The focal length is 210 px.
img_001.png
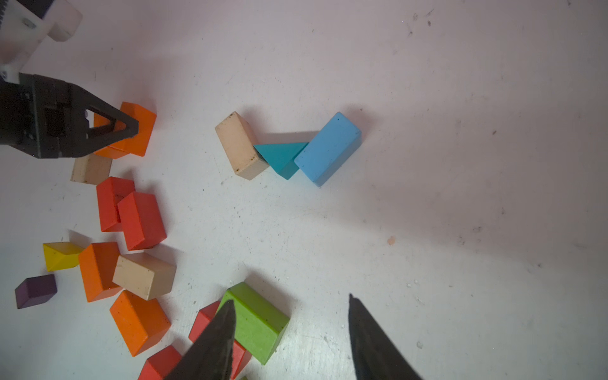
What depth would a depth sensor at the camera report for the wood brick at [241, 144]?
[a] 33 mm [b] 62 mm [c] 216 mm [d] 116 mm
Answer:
c
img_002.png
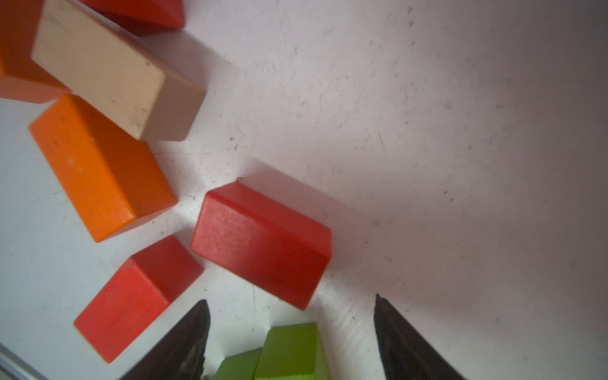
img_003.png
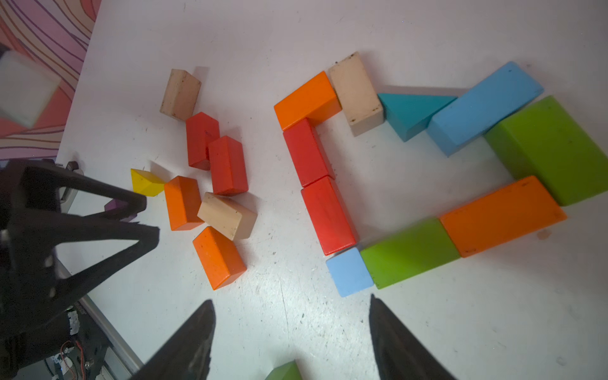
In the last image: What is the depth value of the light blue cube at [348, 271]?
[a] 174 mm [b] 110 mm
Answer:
a
